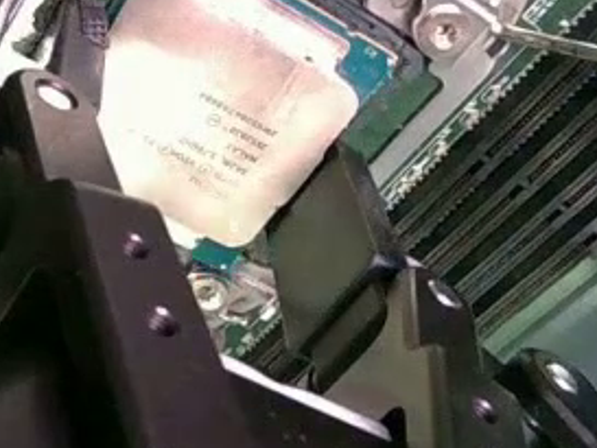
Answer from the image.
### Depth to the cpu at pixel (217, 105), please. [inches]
Approximately 5.9 inches

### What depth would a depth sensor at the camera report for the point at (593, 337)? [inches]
Approximately 7.6 inches

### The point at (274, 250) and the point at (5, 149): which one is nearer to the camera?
The point at (5, 149)

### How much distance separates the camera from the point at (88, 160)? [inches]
Approximately 4.0 inches

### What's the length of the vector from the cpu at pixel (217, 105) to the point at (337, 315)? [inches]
Approximately 1.6 inches

